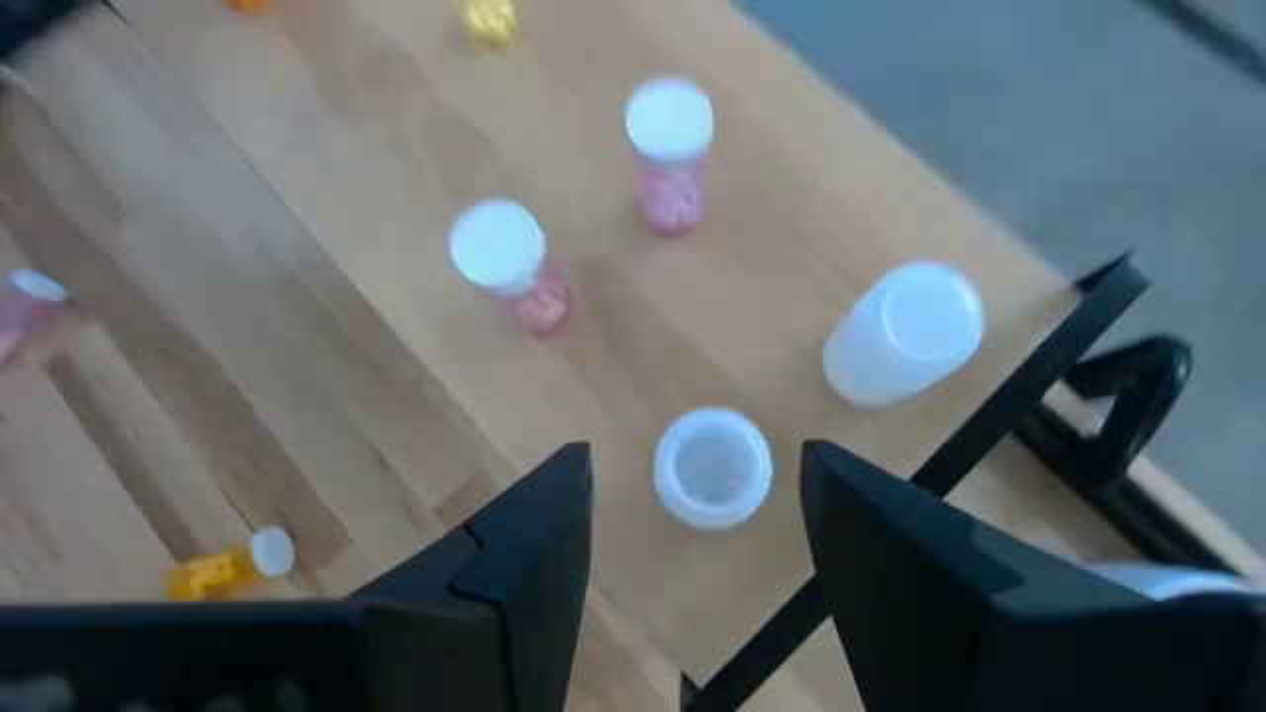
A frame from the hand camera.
Q: In a Cartesian frame with y pointing up over the image, would subtracting the y of the pink bottle located at x=495, y=238 from the y of the yellow bottle located at x=218, y=574 give a negative or positive number?
A: negative
Q: Turn the photo upside down with a half-turn. Is the white cap located at x=669, y=107 then to the left or right of the yellow bottle located at x=218, y=574?
A: left
Q: Going left to right through the image, is the yellow bottle located at x=218, y=574 the first of the pink bottle located at x=495, y=238 and the yellow bottle located at x=218, y=574 you would count?
A: yes
Q: After mirroring the image left-to-right, which would appear higher, the yellow bottle located at x=218, y=574 or the white cap located at x=669, y=107?
A: the white cap
